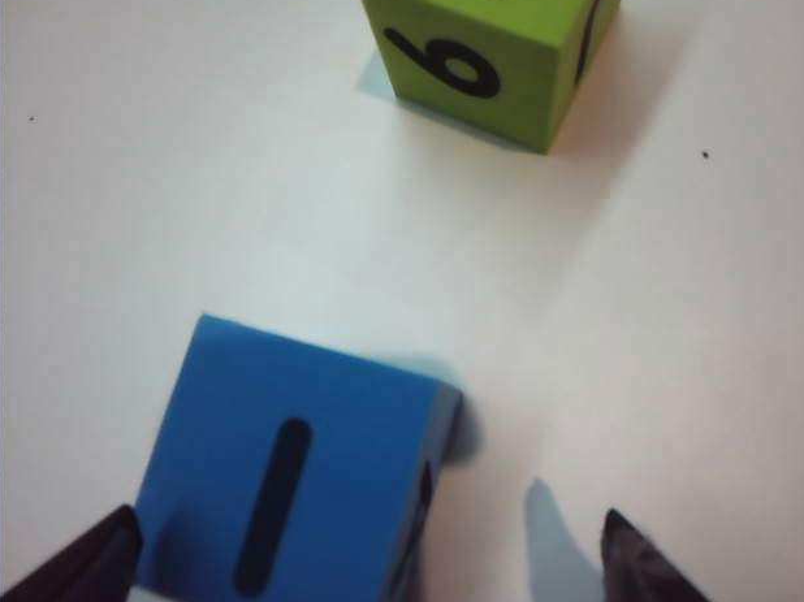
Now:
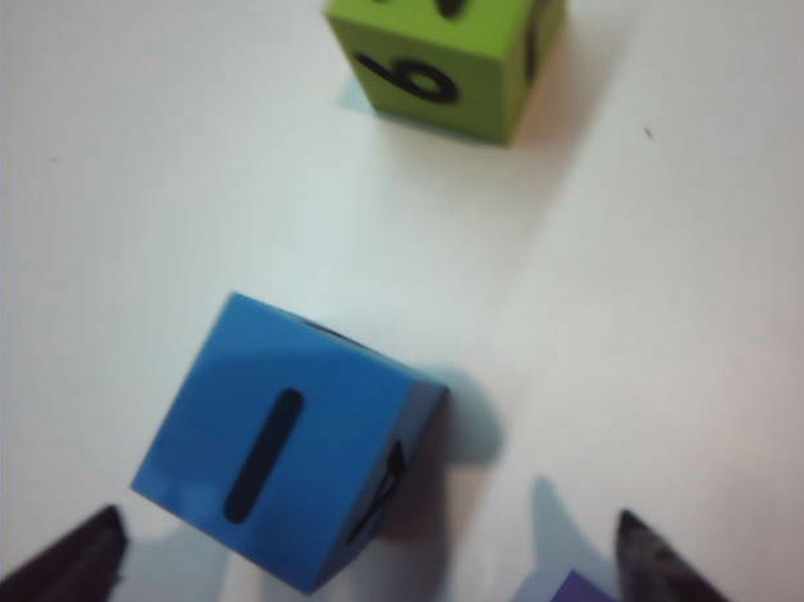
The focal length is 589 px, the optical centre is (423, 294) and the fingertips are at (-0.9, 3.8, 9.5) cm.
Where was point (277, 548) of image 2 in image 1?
out of view
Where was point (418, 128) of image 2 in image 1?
[447, 124]
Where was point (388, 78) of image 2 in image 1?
[420, 61]
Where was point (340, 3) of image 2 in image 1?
out of view
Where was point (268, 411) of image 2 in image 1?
[271, 450]
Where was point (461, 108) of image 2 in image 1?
[499, 104]
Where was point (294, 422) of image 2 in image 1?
[304, 459]
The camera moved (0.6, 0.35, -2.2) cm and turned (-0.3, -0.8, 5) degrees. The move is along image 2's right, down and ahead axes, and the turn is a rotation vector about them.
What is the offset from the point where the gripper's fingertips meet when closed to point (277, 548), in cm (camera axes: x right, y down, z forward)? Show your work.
In image 1: out of view, so can't triangulate
Depth by eye ≈ 12.6 cm
Right of the camera = (x - centre x) · depth / focal length = (277 - 423) · 12.6 / 589 = -3.1 cm
Down from the camera = (y - centre y) · depth / focal length = (548 - 294) · 12.6 / 589 = 5.4 cm
Offset = (right, down, depth) - fingertips = (-3.1, 5.4, 12.6) - (-0.9, 3.8, 9.5) = (-2.2, 1.6, 3.1) cm
Would the fingertips close on that exact spot? no
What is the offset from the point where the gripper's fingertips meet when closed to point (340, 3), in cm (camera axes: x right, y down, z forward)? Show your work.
In image 1: out of view, so can't triangulate
Depth by eye ≈ 14.9 cm
Right of the camera = (x - centre x) · depth / focal length = (340 - 423) · 14.9 / 589 = -2.1 cm
Down from the camera = (y - centre y) · depth / focal length = (3 - 294) · 14.9 / 589 = -7.4 cm
Offset = (right, down, depth) - fingertips = (-2.1, -7.4, 14.9) - (-0.9, 3.8, 9.5) = (-1.2, -11.2, 5.4) cm
Would the fingertips close on that exact spot? no
